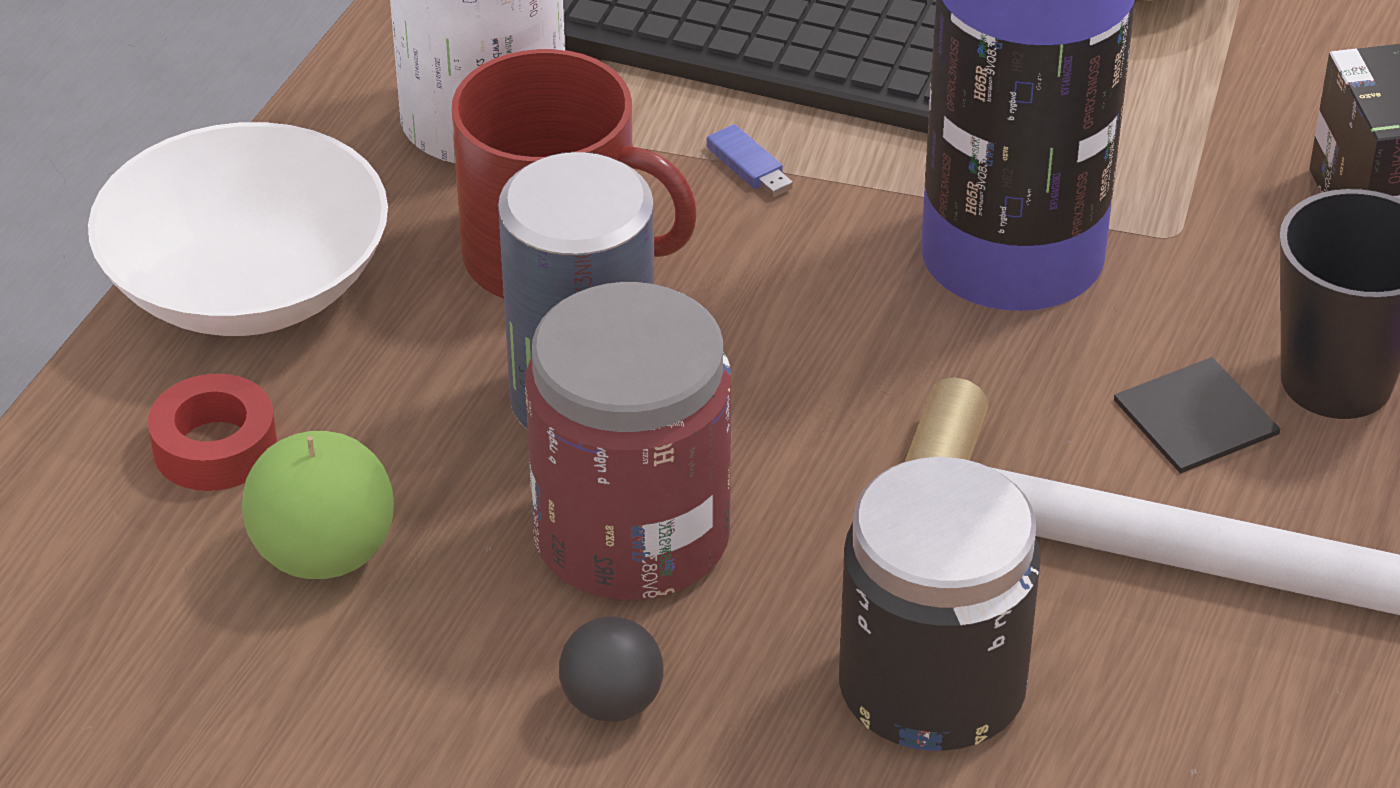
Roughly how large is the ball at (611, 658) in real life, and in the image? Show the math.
Real size ≈ 4.2 cm
Edge pixels: (611, 616), (611, 721)
Apparent size = 721 - 616 = 105 px
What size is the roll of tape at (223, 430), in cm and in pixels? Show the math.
Real size ≈ 5.4 cm
Edge pixels: (151, 442), (274, 422)
Apparent size = sqrt((274 - 151)^2 + (442 - 422)^2) = 125 px
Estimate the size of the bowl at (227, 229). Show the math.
Real size ≈ 13.6 cm
Edge pixels: (88, 229), (383, 229)
Apparent size = 383 - 88 = 295 px
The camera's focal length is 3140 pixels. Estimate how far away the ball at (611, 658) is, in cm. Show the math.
Depth = focal length * real size / apparent size = 3140 * 4.2 / 105 = 125.6 cm
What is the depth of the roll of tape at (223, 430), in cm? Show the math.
Depth = focal length * real size / apparent size = 3140 * 5.4 / 125 = 135.6 cm
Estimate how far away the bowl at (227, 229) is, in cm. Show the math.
Depth = focal length * real size / apparent size = 3140 * 13.6 / 295 = 144.8 cm
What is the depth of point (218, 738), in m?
1.281
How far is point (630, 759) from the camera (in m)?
1.273
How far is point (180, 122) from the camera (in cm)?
280.9
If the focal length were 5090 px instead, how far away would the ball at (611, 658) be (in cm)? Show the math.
Depth = focal length * real size / apparent size = 5090 * 4.2 / 105 = 203.6 cm
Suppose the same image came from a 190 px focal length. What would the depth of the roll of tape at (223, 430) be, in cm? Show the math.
Depth = focal length * real size / apparent size = 190 * 5.4 / 125 = 8.2 cm
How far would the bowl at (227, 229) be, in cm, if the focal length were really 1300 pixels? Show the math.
Depth = focal length * real size / apparent size = 1300 * 13.6 / 295 = 59.9 cm
